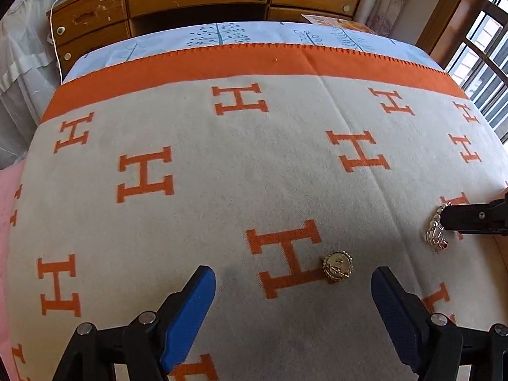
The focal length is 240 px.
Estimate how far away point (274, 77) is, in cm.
22.4
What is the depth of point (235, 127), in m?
0.184
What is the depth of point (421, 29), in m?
0.589
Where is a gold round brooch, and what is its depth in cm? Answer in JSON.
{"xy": [337, 266], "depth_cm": 14.4}
